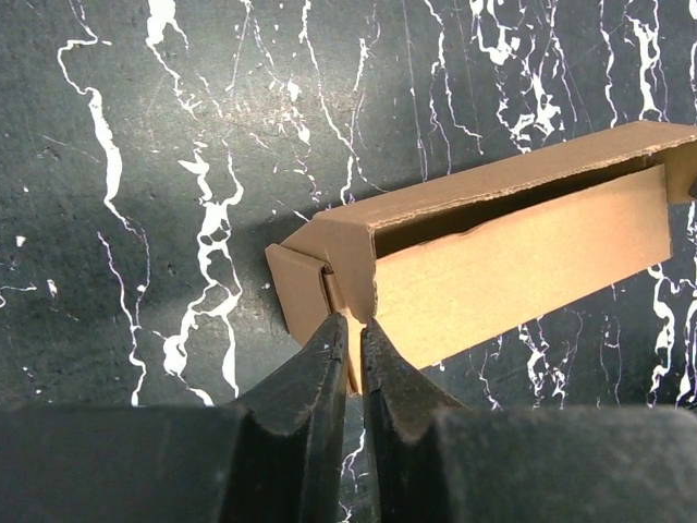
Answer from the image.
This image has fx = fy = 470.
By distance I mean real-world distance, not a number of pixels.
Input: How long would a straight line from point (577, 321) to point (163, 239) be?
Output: 29.0cm
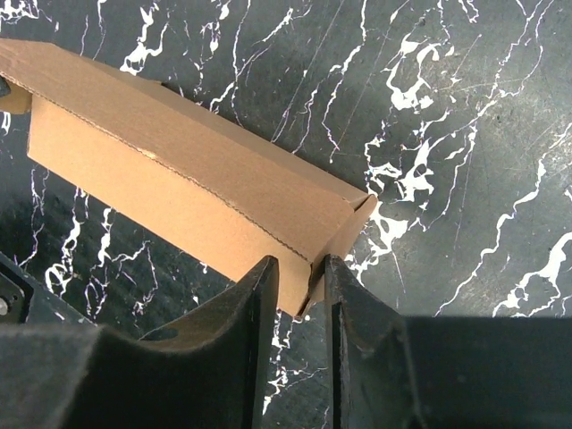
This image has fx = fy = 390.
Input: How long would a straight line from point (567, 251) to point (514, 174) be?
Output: 5.6cm
